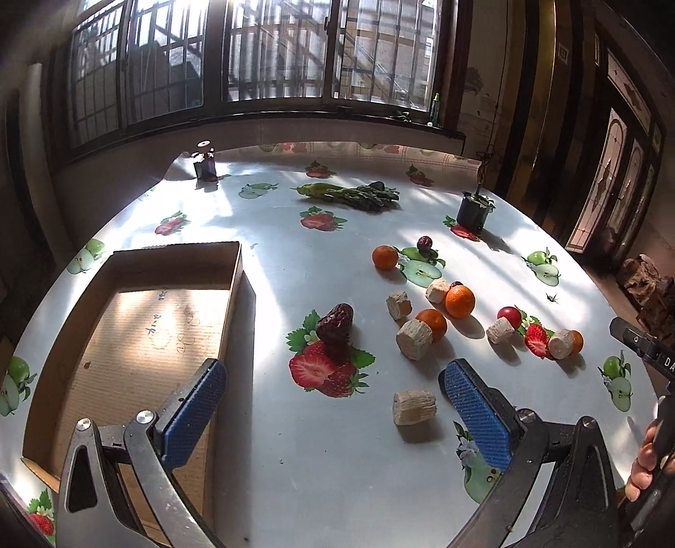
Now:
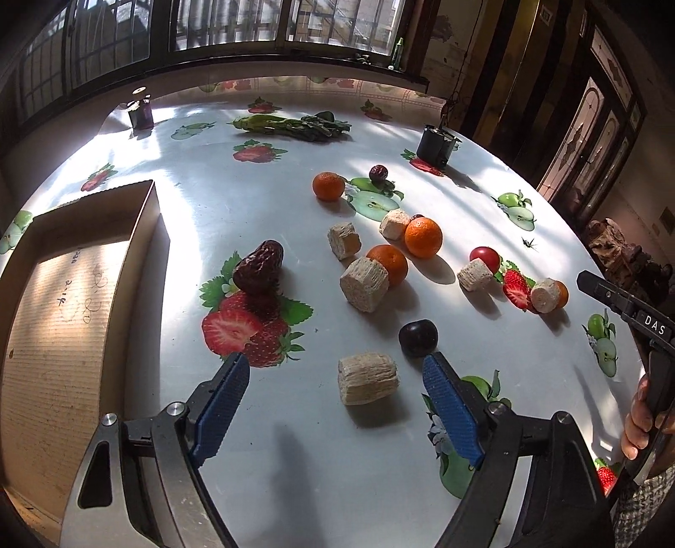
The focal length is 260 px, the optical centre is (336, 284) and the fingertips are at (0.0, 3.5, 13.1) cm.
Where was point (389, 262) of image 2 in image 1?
[433, 323]
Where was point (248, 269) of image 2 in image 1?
[329, 325]
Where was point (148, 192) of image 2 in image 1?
[238, 253]
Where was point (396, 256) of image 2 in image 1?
[438, 318]
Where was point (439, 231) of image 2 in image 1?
[473, 296]
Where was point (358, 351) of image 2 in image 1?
[408, 387]
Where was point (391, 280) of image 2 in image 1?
[434, 337]
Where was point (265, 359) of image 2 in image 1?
[339, 392]
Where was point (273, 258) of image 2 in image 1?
[347, 318]
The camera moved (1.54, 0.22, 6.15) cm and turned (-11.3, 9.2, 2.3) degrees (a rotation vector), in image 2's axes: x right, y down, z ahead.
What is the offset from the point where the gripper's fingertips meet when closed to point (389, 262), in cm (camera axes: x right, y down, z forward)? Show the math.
Match in image 1: (433, 323)
Lens distortion: small
Without the rotation = (433, 323) rotated by (11.3, -9.2, -2.3) degrees = (387, 268)
Shift in y = 268 − 262 = 6 px, too small to triangulate
Estimated depth ≈ 18.3 cm
Right of the camera = (x − centre x) × depth ÷ focal length = (389 − 336) × 18.3 ÷ 260 = 3.7 cm
Down from the camera = (y − centre y) × depth ÷ focal length = (262 − 284) × 18.3 ÷ 260 = -1.5 cm
Offset = (right, down, depth) − fingertips = (3.7, -1.5, 18.3) − (0.0, 3.5, 13.1) = (3.7, -5.0, 5.2) cm
Between the fingers? no
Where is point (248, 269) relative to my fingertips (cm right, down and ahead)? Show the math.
Match in image 1: (329, 325)
Lens distortion: too large to triangulate
Estimated depth ≈ 15.9 cm
Right of the camera ≈ -5.6 cm
Down from the camera ≈ -0.9 cm
Offset = (right, down, depth) − fingertips = (-5.6, -0.9, 15.9) − (0.0, 3.5, 13.1) = (-5.6, -4.4, 2.8) cm
Between the fingers? no
